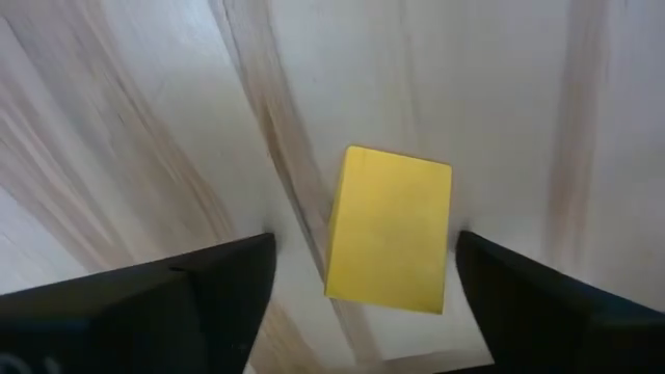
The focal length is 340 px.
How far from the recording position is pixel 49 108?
0.090m

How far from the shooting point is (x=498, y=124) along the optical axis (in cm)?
9.4

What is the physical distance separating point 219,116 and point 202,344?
57 mm

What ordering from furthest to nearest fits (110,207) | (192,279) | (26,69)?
(110,207), (26,69), (192,279)

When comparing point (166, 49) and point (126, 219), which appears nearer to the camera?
point (166, 49)

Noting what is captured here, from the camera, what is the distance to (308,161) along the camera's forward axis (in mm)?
99

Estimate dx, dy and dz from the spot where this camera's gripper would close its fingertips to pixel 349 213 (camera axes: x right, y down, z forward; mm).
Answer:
(-6, -13, -20)

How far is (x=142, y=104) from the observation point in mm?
90

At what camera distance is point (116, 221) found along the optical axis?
0.354 ft

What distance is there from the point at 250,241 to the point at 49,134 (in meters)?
0.064

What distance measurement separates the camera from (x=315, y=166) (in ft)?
0.326

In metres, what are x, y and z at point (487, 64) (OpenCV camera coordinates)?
(0.039, -0.032, 0.086)

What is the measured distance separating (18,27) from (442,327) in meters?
0.161

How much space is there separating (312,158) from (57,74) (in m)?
0.069

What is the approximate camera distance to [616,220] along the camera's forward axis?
0.111 metres

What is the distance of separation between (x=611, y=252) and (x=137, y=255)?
0.541 ft

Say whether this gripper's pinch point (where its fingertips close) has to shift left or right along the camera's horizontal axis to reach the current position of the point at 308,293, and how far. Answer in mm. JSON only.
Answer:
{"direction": "left", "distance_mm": 20}

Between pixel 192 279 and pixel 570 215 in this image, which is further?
pixel 570 215

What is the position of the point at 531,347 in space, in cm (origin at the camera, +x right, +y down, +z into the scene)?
(4.1, 3.3, 7.1)

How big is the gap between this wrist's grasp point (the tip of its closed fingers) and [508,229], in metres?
0.048

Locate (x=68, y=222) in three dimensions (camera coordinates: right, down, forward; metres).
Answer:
(-0.087, 0.010, 0.108)

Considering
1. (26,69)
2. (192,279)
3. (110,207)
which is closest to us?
(192,279)

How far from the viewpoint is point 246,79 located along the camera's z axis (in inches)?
3.42

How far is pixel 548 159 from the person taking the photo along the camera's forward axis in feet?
0.326

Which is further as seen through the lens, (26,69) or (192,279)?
(26,69)

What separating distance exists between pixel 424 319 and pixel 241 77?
110 mm

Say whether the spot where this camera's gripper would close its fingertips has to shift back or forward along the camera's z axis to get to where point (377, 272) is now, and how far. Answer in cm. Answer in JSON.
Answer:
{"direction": "back", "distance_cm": 2.0}
